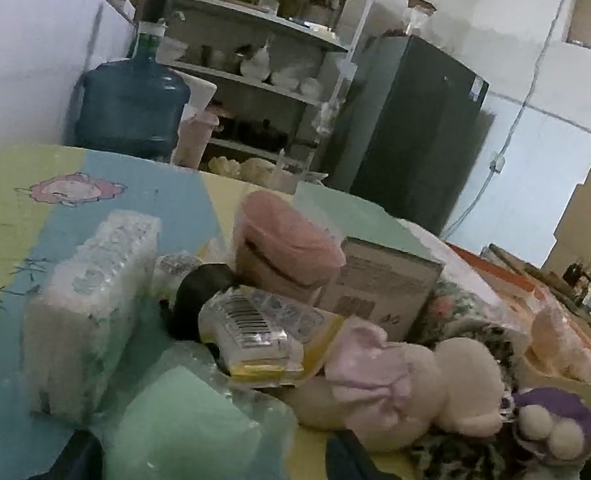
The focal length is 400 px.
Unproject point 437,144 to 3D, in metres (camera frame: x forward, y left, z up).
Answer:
(2.046, -0.783, 0.544)

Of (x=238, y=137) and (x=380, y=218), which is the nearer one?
(x=380, y=218)

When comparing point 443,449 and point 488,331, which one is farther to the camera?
point 488,331

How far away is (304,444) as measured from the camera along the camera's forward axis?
0.480ft

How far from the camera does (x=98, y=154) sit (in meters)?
0.397

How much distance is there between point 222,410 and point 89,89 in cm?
91.6

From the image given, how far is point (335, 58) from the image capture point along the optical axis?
2007 mm

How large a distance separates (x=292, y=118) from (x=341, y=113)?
32.4 centimetres

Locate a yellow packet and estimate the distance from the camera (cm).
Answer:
[265,332], 15.2 cm

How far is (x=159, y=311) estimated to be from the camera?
183 mm

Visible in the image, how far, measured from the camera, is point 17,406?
105 millimetres

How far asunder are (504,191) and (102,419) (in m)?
2.253

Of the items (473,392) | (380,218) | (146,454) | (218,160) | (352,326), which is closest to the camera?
(146,454)

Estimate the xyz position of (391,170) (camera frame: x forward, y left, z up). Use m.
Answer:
(2.048, -0.512, 0.381)

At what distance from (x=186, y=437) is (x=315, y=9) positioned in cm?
236.2

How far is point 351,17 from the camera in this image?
1.925 metres

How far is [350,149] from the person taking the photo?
2106 mm

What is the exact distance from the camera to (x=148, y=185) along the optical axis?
34.9 centimetres

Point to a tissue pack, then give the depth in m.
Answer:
[89, 313], 0.097 m
